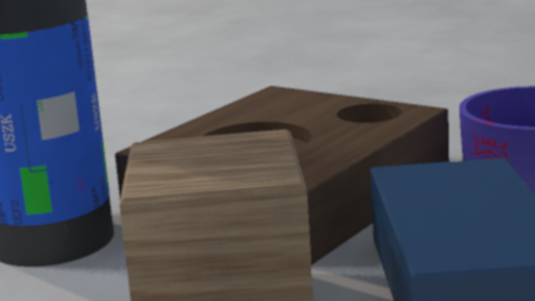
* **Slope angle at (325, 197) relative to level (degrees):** 90
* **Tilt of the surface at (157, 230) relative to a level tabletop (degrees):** 90
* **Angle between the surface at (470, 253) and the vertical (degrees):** 90
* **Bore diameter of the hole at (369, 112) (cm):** 2.5
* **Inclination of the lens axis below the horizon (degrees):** 19
